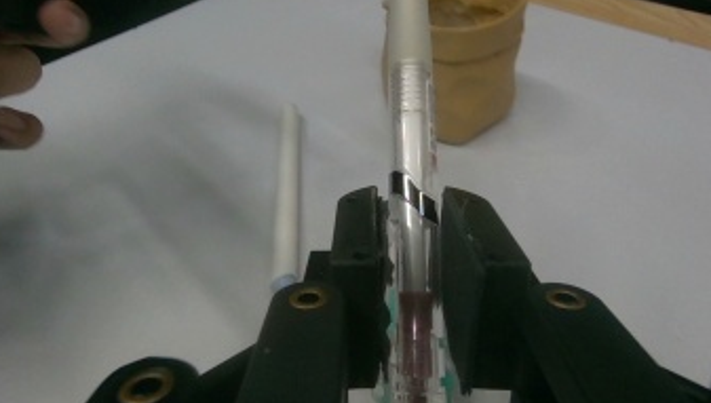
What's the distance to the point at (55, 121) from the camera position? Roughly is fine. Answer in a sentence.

The z-distance from the camera to the point at (55, 121) is 35 cm.

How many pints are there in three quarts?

Six pints

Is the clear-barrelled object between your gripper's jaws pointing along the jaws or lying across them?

It is pointing along the jaws, lengthwise between them.

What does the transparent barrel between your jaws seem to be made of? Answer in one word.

Plastic

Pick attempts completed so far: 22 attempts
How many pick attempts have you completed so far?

I have completed 22 pick attempts so far.

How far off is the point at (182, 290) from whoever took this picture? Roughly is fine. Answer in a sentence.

The range from the camera to the point at (182, 290) is 23 cm.

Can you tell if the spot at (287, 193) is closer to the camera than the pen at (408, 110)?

No

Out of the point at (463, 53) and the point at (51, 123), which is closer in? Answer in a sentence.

From the camera's viewpoint, the closer of the point at (463, 53) and the point at (51, 123) is the point at (463, 53).

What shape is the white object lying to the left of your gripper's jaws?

It is long, thin and straight, like a slender cylinder.

